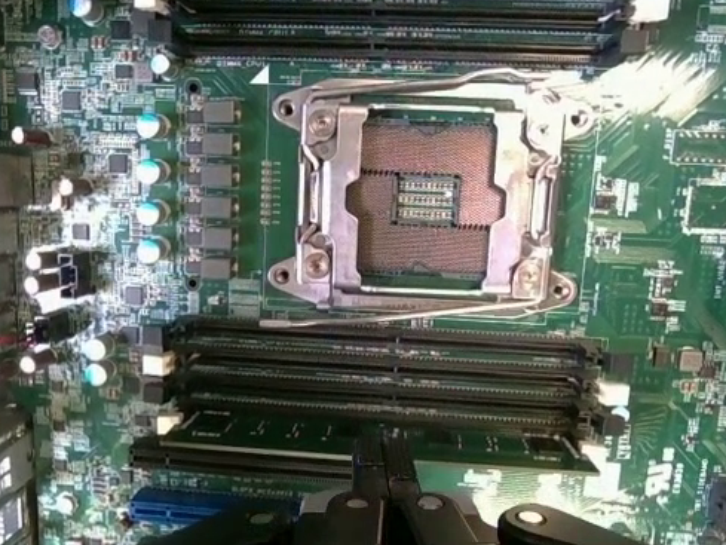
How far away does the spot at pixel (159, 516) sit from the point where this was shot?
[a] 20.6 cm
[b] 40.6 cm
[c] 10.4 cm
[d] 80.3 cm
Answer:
a
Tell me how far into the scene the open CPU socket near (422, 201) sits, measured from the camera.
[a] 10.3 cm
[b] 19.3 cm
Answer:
b
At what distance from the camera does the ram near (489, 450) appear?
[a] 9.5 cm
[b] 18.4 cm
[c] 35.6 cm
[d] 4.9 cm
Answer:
b
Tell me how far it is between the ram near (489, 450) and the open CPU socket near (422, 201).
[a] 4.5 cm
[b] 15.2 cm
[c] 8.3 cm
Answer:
c
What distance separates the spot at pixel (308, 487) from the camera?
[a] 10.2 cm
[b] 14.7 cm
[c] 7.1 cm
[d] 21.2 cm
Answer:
d
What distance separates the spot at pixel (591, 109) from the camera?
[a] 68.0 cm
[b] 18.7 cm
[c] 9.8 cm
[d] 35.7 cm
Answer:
b
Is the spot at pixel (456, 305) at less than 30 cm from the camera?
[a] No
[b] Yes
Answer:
b
